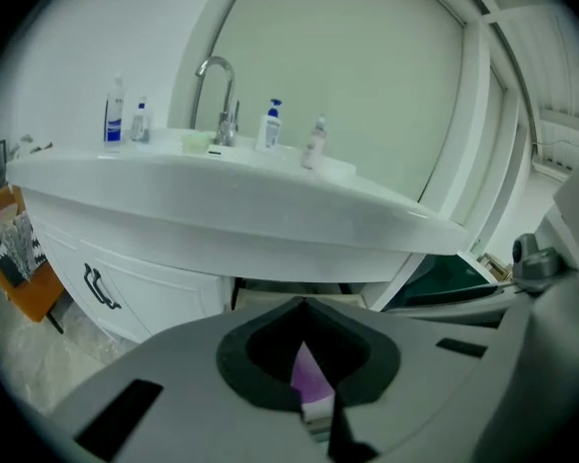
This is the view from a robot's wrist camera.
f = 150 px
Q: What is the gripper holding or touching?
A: Possibly a purple and white object; it's unclear
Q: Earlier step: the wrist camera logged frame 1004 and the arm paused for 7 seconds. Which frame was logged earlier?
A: The wrist camera logged frame 1004.
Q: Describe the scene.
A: A fisheye view shows a white counter with a curved metal faucet and several bottles on it, in front of a large pale green panel. Below the counter is a white cabinet with dark handles, and an orange seat stands on the left. Grey and black gripper parts fill the foreground.
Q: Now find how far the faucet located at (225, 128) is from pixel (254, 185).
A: 17.4 inches
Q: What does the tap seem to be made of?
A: It seems to be made of shiny, chrome-like metal.
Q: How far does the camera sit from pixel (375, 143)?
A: 26.0 inches
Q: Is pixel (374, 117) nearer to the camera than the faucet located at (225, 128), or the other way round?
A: The faucet located at (225, 128)
